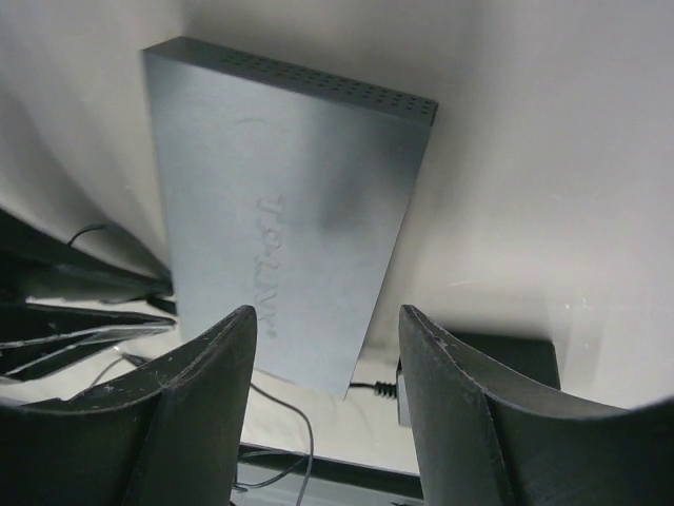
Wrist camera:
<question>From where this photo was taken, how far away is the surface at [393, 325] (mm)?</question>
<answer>The depth is 216 mm.</answer>
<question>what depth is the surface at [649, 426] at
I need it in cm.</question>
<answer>The depth is 3.7 cm.</answer>
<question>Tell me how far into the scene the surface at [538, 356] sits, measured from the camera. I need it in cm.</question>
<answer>Around 18.8 cm.</answer>
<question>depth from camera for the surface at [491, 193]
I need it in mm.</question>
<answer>Looks like 156 mm.</answer>
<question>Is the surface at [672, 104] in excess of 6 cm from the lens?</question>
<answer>Yes.</answer>
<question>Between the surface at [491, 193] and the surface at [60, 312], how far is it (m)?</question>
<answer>It comes to 0.197 m.</answer>
